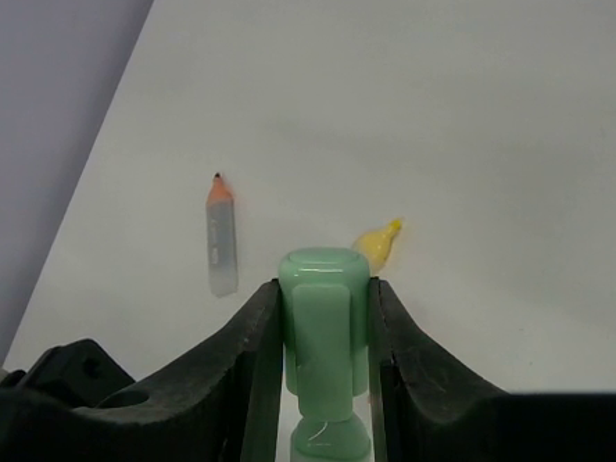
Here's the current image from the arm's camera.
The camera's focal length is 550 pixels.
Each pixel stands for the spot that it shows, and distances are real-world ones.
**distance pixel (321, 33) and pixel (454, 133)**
6.3 inches.

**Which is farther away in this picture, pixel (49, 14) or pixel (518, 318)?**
Pixel (49, 14).

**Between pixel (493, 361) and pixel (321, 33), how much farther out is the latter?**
5.9 inches.

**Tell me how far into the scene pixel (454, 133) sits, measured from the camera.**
13.3 inches.

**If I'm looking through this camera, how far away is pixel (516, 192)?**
11.9 inches.

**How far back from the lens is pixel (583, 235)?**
10.8 inches.

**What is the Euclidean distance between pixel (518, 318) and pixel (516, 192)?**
2.8 inches.

